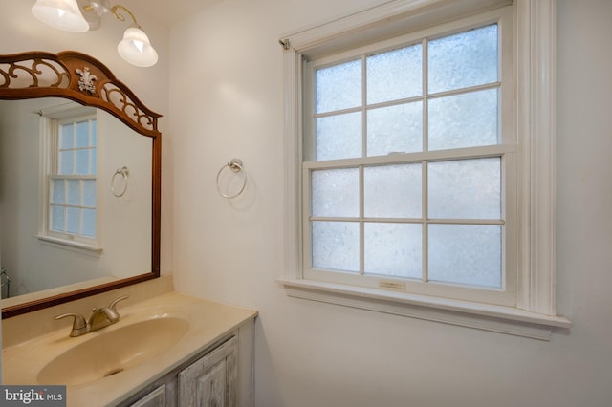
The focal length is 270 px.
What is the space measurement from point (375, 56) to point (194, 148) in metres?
1.10

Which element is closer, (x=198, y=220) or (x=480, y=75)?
(x=480, y=75)

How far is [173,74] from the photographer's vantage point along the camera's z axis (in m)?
1.65

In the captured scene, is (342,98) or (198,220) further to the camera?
(198,220)

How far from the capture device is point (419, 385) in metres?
1.08

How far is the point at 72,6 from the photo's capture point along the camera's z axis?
39.4 inches

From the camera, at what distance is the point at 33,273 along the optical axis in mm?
1120

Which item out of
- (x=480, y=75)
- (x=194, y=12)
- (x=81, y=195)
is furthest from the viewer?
(x=194, y=12)

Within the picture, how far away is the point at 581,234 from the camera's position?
88cm

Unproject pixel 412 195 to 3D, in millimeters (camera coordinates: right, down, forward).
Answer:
(460, -35, 1146)

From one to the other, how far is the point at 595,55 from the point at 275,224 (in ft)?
4.38

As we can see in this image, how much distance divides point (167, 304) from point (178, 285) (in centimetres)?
17

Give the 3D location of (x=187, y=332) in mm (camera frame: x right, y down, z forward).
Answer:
(-531, 583, 1195)

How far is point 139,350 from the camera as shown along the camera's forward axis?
4.28ft

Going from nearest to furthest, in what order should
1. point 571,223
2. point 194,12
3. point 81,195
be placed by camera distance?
point 571,223 < point 81,195 < point 194,12

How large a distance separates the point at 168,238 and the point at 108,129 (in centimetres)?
68

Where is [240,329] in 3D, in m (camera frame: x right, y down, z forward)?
(-0.32, 0.62, 1.30)

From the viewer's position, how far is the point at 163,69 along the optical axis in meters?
1.64

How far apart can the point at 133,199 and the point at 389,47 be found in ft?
4.95

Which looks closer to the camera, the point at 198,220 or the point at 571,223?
the point at 571,223

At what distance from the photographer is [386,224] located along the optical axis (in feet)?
3.92

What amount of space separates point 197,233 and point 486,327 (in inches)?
57.8

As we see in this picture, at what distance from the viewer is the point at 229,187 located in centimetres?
147
